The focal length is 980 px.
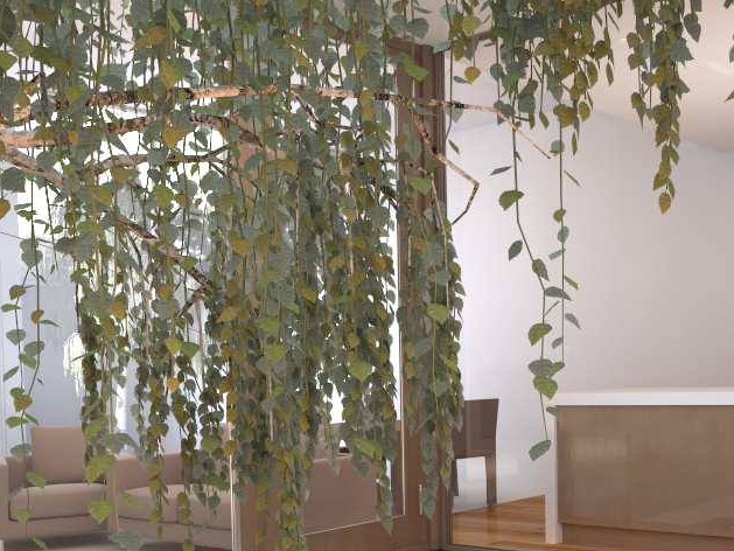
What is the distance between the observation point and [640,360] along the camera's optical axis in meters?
4.01

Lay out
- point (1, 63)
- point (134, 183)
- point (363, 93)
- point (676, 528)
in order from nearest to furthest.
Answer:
1. point (1, 63)
2. point (363, 93)
3. point (134, 183)
4. point (676, 528)

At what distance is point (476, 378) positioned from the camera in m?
4.68

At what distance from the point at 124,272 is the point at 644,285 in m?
2.71

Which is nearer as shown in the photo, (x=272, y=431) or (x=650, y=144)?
(x=272, y=431)

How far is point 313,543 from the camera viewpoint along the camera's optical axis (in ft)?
14.1

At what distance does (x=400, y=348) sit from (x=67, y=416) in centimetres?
161

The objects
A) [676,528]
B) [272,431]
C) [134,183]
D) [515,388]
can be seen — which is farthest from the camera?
[515,388]

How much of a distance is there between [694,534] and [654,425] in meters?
0.49

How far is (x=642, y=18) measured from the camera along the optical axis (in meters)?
1.15

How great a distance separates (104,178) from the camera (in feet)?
12.6

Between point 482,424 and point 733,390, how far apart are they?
4.39ft

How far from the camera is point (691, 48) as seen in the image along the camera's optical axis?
394cm

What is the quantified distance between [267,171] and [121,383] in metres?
0.97

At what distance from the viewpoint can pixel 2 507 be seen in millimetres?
3487

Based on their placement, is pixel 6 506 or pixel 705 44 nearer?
pixel 6 506

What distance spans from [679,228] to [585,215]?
49 centimetres

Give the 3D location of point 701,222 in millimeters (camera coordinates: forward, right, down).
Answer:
(3842, 1322, -229)

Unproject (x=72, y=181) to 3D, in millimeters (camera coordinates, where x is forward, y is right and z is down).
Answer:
(1018, -270, -83)

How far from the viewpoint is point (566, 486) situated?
4249mm

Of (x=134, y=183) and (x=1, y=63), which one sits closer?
(x=1, y=63)

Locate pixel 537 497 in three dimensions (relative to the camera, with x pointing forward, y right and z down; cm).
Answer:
(437, 77, 101)

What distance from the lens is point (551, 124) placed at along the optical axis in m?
4.45
